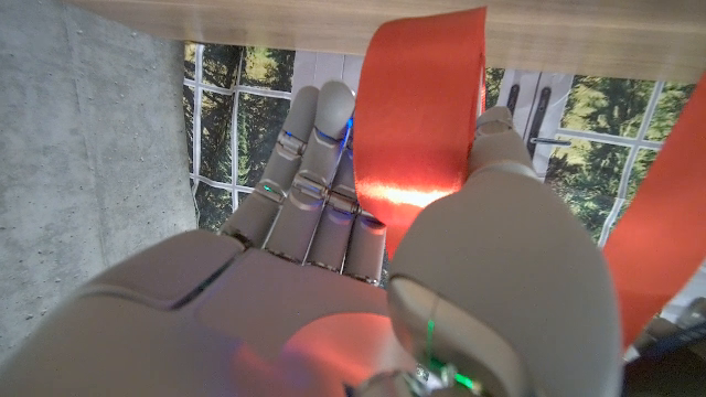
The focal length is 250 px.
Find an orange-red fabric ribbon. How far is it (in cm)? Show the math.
Location: (425, 56)
Edges: (355, 119), (472, 137)
Apparent size = √((472 - 355)² + (137 - 119)²) = 118 px
Actual size ≈ 4.3 cm
Depth = focal length · actual size / apparent size = 250 · 4.3 / 118 = 9.1 cm
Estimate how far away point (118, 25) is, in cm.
47.7
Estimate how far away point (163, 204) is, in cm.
62.9
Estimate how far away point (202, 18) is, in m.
0.380
